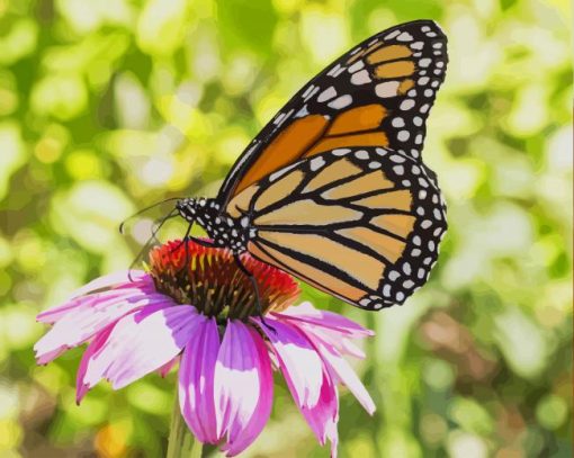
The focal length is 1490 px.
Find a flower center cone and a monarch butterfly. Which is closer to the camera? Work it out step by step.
Flower center cone: at (220, 280), depth: about 28.1 cm
Monarch butterfly: at (342, 176), depth: about 32.5 cm
Compare the depths: 28.1 < 32.5
Closer: flower center cone
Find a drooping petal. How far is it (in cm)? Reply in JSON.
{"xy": [92, 320], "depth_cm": 27.2}
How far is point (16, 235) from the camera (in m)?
0.401
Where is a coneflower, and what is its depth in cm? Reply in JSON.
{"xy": [211, 342], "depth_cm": 26.7}
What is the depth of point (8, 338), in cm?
38.9
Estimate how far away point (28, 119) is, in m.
0.398
